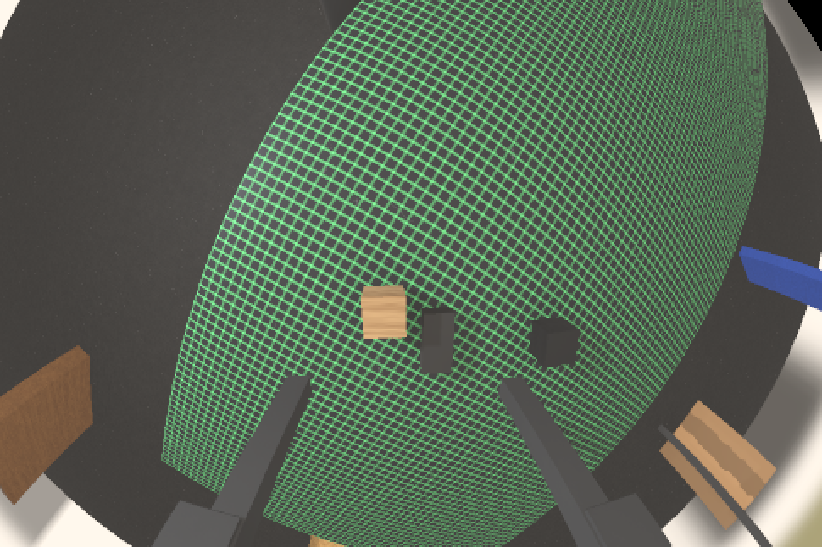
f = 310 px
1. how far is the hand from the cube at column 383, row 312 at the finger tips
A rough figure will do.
I'd put it at 3 in.
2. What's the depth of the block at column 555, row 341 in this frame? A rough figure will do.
The camera is 10 in from the block at column 555, row 341.
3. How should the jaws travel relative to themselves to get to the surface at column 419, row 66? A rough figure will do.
1 in right, 9 in up and 4 in forward from the fingertips.
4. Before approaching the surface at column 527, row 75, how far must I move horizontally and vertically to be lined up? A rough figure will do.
It needs 4 in right and 9 in up.
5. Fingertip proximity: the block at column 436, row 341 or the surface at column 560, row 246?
The block at column 436, row 341 is the closer one.
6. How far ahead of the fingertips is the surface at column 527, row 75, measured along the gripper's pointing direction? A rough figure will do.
The surface at column 527, row 75: 4 in.
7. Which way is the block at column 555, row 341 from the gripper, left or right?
The block at column 555, row 341? right.
